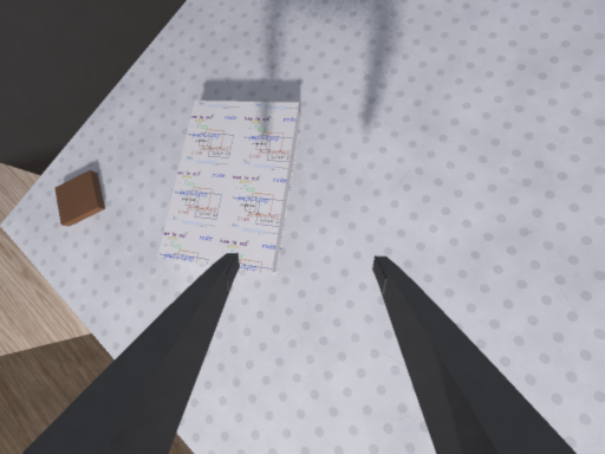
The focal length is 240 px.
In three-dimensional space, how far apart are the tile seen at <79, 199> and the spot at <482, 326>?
18.0 inches
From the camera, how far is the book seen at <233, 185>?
The depth is 9.8 inches.
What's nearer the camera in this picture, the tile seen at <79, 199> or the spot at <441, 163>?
the spot at <441, 163>
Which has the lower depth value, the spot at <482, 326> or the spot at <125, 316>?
The spot at <482, 326> is in front.
